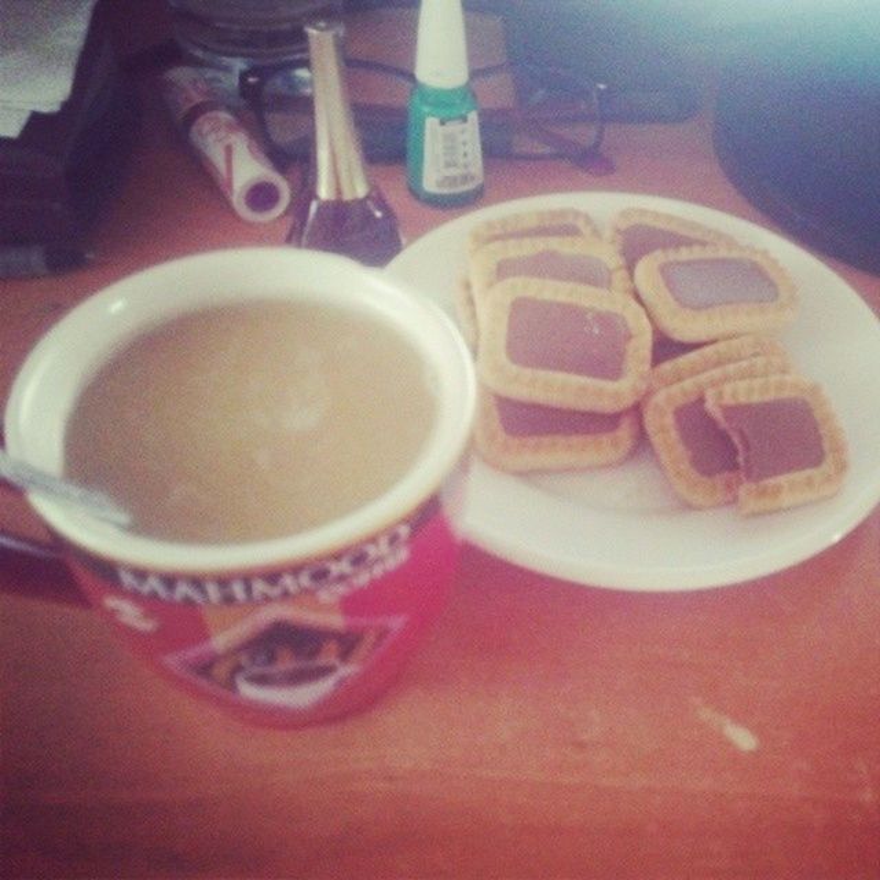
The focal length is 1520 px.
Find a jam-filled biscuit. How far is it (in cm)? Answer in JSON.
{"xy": [563, 344], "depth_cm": 44.3}
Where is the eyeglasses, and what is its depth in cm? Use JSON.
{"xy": [384, 112], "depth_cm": 57.5}
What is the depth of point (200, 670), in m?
0.342
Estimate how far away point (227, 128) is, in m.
0.537
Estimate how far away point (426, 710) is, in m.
0.387
